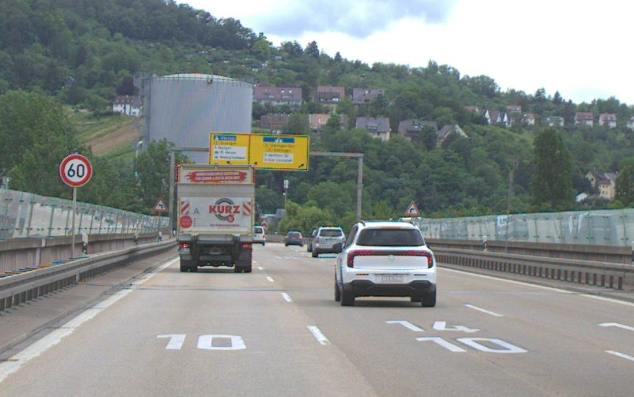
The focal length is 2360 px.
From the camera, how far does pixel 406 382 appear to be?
24058 mm

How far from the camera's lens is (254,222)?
251ft

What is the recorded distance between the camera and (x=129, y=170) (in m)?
55.1

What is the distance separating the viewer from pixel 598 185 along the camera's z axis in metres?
54.8

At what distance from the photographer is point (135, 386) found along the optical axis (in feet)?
75.1

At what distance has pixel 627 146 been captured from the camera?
54.8m

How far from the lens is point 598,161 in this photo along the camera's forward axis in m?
54.8
